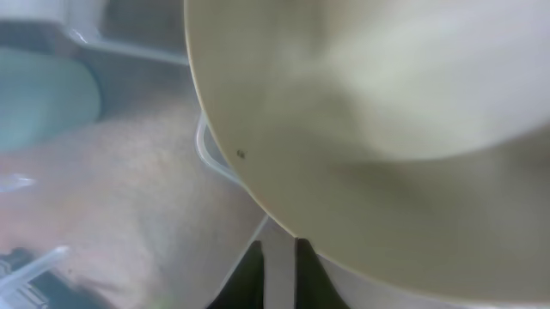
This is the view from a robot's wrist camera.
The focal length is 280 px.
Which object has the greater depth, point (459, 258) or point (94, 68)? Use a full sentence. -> Between point (459, 258) and point (94, 68), the object deeper in the scene is point (94, 68).
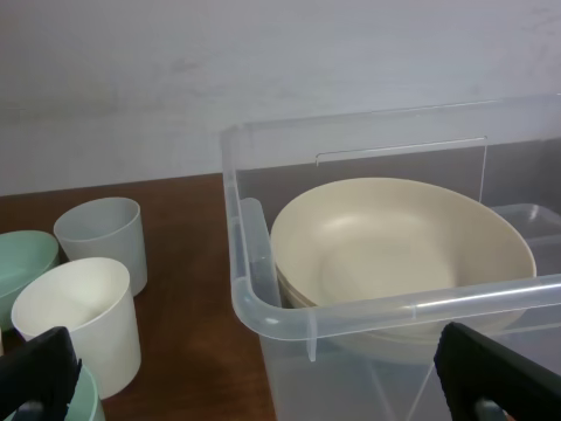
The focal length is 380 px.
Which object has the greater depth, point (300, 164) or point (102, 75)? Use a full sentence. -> Between point (300, 164) and point (102, 75), the object deeper in the scene is point (102, 75).
